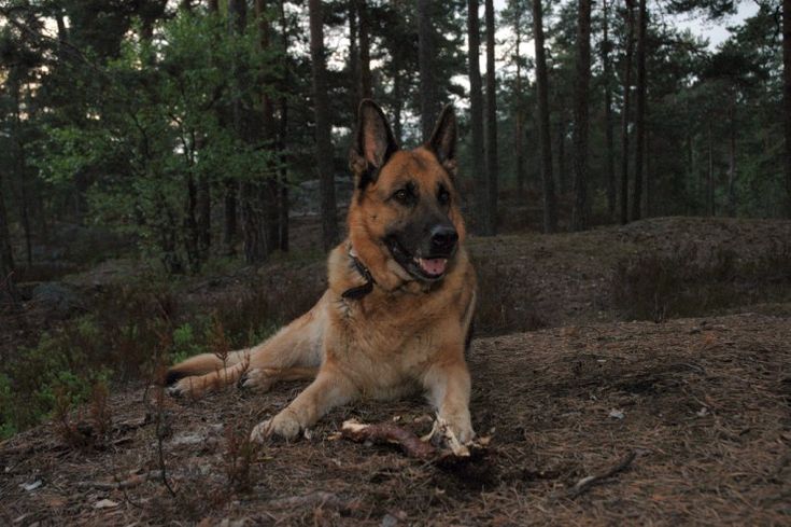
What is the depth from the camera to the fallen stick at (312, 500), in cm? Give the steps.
Edges: (268, 503), (358, 502)
Physical size parallel to the image plane ≈ 35.2 cm
Size in the image = √((358 − 268)² + (503 − 502)²) = 90 px
Focal length ≈ 580 px
Distance = focal length × physical size ÷ size in the image = 580 × 35.2 ÷ 90 = 226.8 cm
